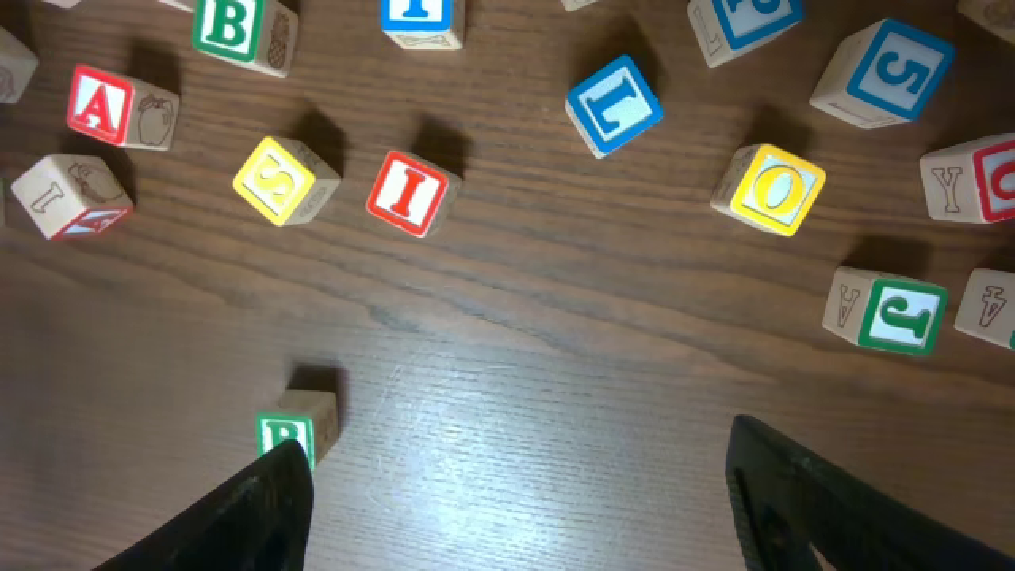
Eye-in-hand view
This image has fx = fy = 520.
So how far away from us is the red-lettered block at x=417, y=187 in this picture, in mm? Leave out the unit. 225
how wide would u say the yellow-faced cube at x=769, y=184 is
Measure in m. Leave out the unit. 0.037
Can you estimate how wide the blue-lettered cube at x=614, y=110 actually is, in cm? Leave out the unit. 3.3
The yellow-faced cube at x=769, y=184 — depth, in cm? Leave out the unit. 21.0
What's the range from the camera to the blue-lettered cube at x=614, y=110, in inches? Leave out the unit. 8.3
